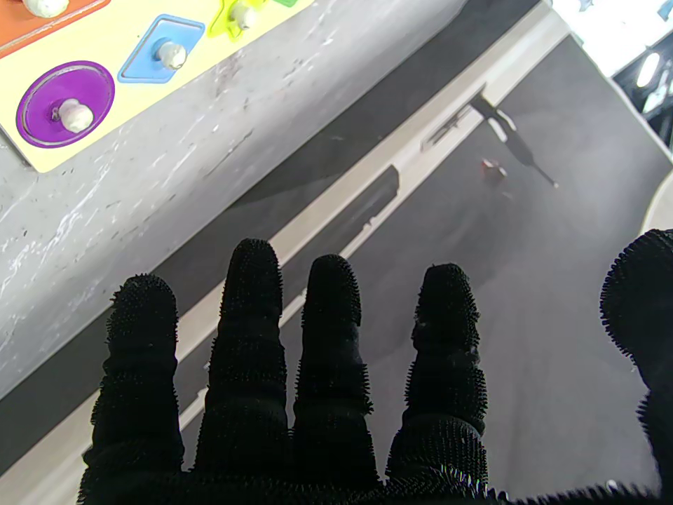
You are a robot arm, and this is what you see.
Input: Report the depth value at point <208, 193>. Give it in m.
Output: about 0.438m
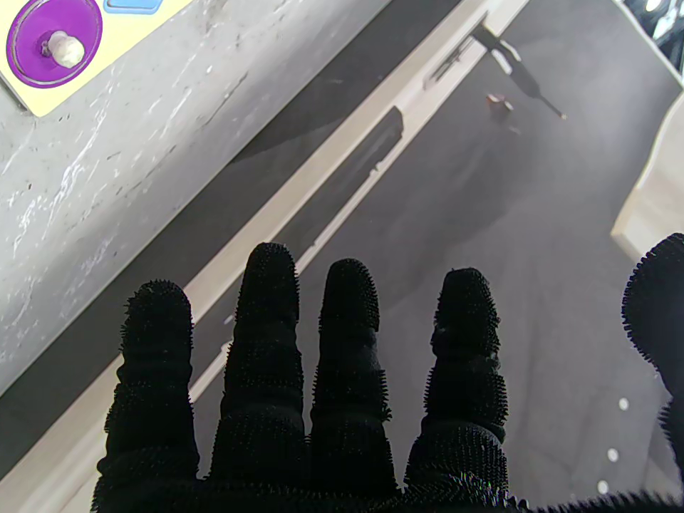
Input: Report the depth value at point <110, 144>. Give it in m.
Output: about 0.275m
